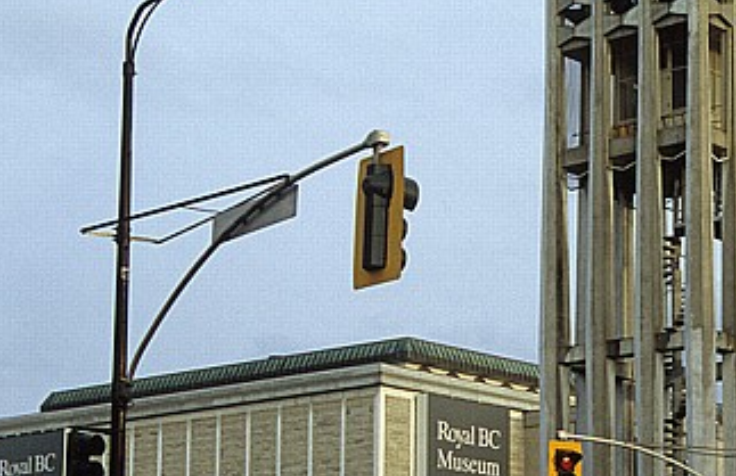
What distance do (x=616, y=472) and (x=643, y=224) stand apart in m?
7.58

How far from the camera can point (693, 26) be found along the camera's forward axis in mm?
60645

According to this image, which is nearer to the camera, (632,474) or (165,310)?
(165,310)

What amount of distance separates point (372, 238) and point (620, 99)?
1853 inches

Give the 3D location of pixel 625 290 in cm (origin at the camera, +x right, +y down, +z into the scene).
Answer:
(802, 163, 6381)

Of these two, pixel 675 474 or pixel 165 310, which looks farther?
pixel 675 474

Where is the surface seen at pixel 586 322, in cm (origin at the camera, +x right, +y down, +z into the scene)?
(670, 258, 6282)

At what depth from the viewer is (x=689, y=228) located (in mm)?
60283

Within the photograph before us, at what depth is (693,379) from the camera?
59.7 m

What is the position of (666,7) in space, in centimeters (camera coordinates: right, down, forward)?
(901, -695, 6202)

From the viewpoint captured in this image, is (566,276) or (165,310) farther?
(566,276)

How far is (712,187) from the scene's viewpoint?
61.0 metres

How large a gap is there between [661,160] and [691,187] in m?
2.80

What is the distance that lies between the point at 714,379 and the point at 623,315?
434 cm

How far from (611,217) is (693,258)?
3669mm

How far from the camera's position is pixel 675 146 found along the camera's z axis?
203 ft

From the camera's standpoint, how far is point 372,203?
19070mm

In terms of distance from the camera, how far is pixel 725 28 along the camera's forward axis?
62018mm

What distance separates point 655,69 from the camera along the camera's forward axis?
6182 cm

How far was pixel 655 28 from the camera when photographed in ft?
204

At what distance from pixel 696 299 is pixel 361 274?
139 feet
